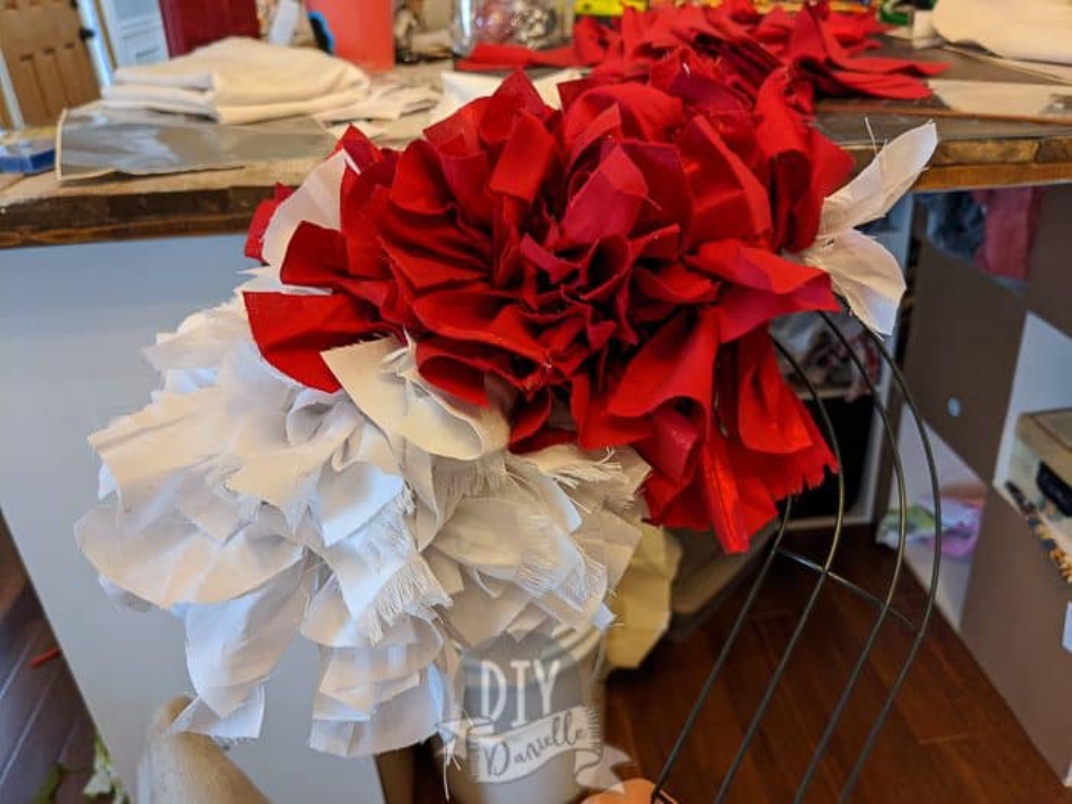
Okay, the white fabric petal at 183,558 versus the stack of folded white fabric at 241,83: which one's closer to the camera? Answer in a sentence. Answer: Between the white fabric petal at 183,558 and the stack of folded white fabric at 241,83, the lens is nearest to the white fabric petal.
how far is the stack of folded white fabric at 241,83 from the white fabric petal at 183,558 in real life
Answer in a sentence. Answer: The Euclidean distance from the white fabric petal at 183,558 to the stack of folded white fabric at 241,83 measures 49.5 cm.
